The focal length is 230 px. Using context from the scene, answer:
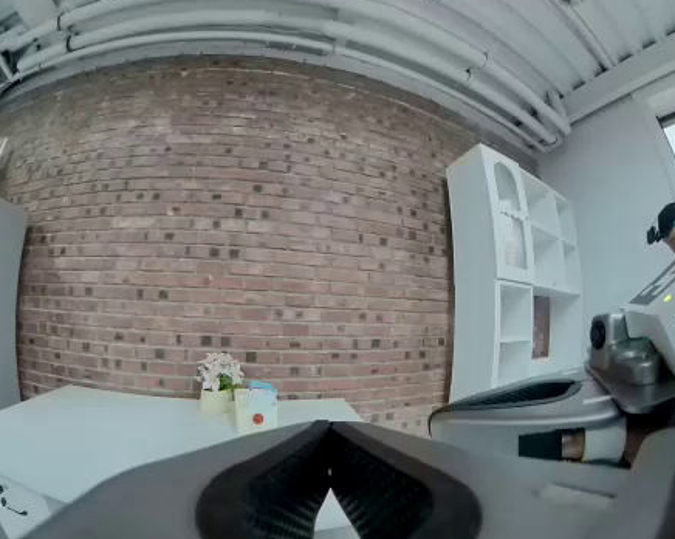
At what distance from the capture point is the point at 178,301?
2.534 feet

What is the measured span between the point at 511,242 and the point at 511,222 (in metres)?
0.099

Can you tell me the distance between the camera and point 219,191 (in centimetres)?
89.7

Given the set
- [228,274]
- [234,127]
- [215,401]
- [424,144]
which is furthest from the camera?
[424,144]

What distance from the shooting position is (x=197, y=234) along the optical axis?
2.758 feet

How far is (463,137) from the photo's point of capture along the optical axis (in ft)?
4.744

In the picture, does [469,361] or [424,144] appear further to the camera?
[424,144]

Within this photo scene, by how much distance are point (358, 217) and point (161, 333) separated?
37.44 inches

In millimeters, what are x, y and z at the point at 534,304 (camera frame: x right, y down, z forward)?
(1319, 182, 1301)

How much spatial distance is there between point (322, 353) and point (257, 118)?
1.120m

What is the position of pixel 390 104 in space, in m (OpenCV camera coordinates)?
(0.321, -0.995, 1.285)

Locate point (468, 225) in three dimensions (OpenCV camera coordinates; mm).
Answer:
(615, -222, 1047)

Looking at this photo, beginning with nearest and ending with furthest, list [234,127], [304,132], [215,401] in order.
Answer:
1. [215,401]
2. [234,127]
3. [304,132]

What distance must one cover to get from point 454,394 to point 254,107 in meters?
1.684

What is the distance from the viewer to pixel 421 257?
1131mm

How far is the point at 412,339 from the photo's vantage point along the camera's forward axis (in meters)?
1.035

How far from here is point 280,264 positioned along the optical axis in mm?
919

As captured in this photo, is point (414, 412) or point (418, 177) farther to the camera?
point (418, 177)

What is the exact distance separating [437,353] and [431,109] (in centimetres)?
152.6

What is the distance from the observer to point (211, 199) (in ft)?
2.892

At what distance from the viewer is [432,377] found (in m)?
1.036

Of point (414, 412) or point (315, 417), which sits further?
point (414, 412)

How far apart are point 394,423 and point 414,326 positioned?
0.477 metres
